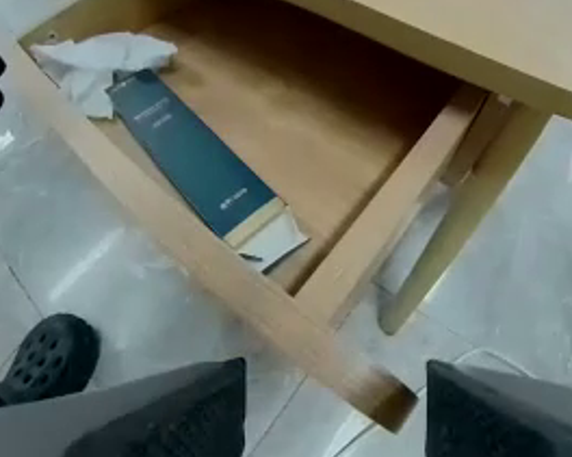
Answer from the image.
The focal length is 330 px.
Figure out whether the surface at (252, 436) or the surface at (107, 336) is nearer the camera.
a) the surface at (252, 436)
b) the surface at (107, 336)
a
If I'm looking through this camera, how far away is the surface at (354, 263)?
a) 12.8 cm
b) 7.2 cm
a
How far is the surface at (343, 105) from me, looking through this camera?
a) 24.8 cm
b) 14.6 cm
a
